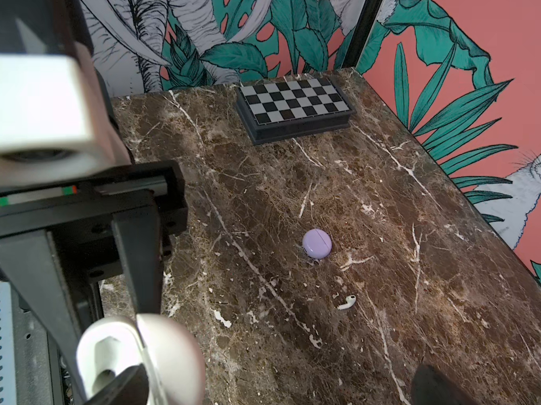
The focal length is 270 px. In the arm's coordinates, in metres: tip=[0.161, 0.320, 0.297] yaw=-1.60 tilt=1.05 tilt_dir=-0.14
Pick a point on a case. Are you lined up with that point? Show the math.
Case: pixel (148, 352)
Spot straight below the gripper: (233, 404)
Error right in the picture ≈ -0.046 m
Error up in the picture ≈ 0.009 m
Picture right, in the arm's axes = (cos(yaw), sin(yaw)) = (cos(-1.60), sin(-1.60)) = (-0.029, -1.000)
Picture up, in the arm's axes = (-sin(yaw), cos(yaw)) = (1.000, -0.029)
Move = error right × picture right + error up × picture up = -0.046 × (-0.029, -1.000) + 0.009 × (1.000, -0.029) = (0.010, 0.046) m
New position = tip + move = (0.161, 0.320) + (0.010, 0.046) = (0.171, 0.366) m
Length of the move = √(0.010² + 0.046²) = 0.047 m
Lined up (within 0.02 m)? 0.047 ≥ 0.02, so no
